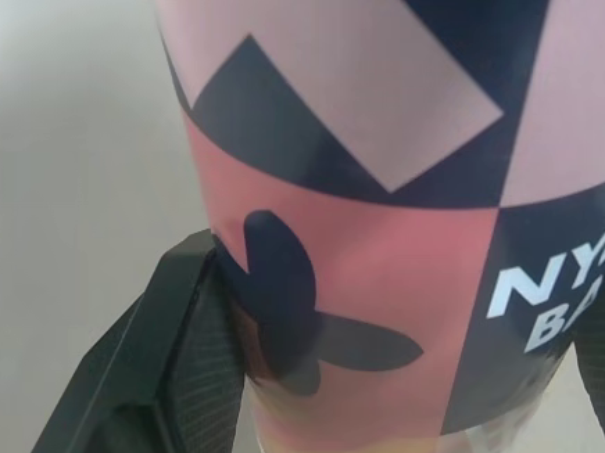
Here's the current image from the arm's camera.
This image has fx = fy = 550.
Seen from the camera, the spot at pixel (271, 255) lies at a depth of 6.1 centimetres.
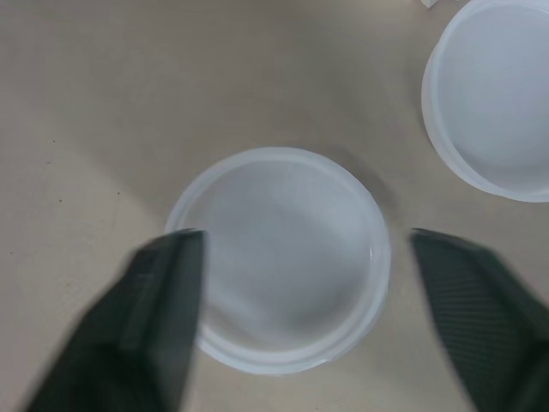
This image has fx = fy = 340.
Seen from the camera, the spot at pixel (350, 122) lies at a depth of 11.8 centimetres.
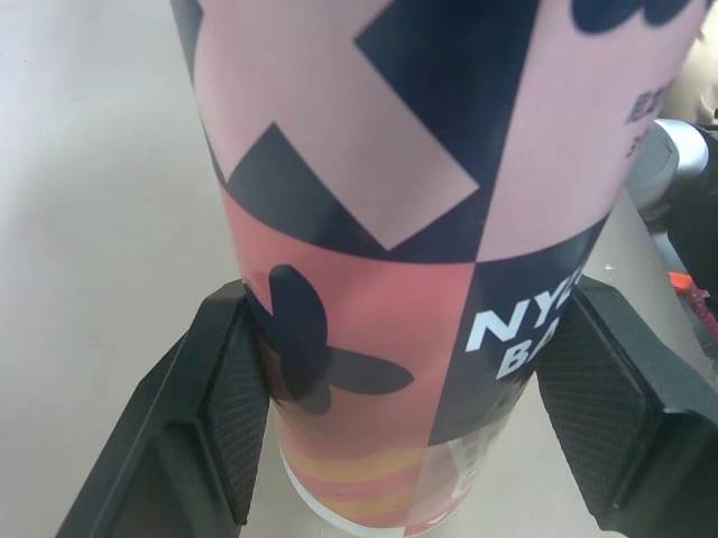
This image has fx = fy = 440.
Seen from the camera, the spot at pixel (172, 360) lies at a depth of 6.5 centimetres.
